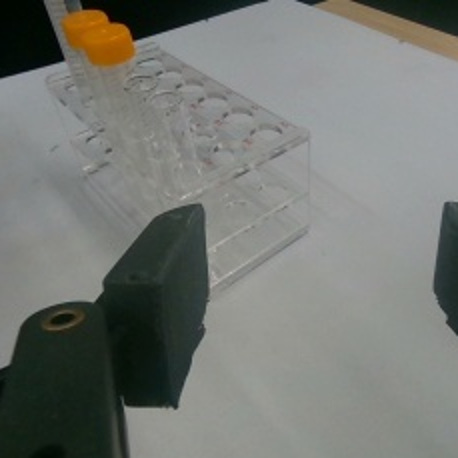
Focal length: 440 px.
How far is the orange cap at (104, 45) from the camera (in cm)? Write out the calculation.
Real span ≈ 1.9 cm
Opposite edges: (87, 50), (131, 39)
Apparent span = √((131 − 87)² + (50 − 39)²) = 45 px
Depth = focal length × real span / apparent span = 440 × 1.9 / 45 = 18.6 cm
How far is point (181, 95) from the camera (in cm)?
25.4
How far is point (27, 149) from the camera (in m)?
0.340
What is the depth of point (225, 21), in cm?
52.1
